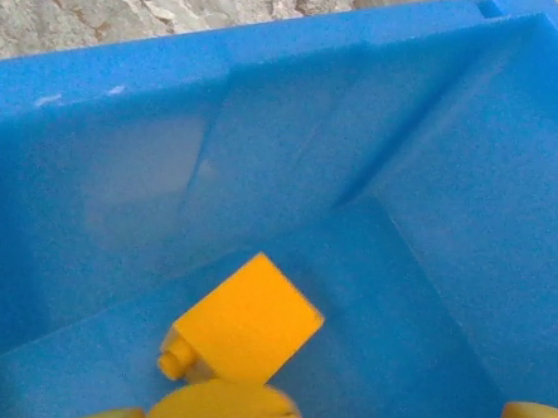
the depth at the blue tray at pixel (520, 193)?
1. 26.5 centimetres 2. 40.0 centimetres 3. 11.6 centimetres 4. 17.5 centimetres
4. 17.5 centimetres
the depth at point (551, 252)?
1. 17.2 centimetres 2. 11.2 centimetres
1. 17.2 centimetres
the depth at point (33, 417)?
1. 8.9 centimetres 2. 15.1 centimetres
2. 15.1 centimetres
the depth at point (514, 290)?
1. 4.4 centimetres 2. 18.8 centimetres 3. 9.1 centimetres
2. 18.8 centimetres
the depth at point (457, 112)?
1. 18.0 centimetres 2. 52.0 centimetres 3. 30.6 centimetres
1. 18.0 centimetres
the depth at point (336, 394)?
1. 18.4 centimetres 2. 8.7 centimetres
1. 18.4 centimetres
